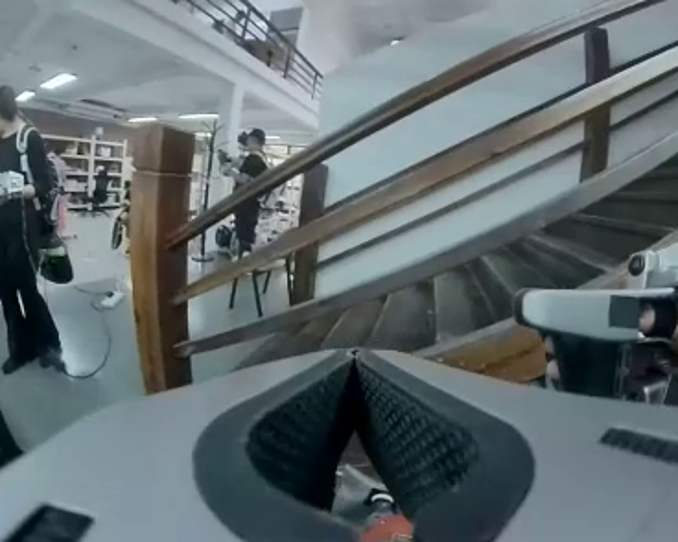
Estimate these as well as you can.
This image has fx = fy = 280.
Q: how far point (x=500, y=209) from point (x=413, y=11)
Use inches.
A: 212.8 in
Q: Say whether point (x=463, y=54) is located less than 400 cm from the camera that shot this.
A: yes
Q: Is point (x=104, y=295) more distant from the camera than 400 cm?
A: no
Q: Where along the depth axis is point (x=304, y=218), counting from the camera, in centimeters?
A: 219.8 cm
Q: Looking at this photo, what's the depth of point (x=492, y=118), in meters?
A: 1.659 m
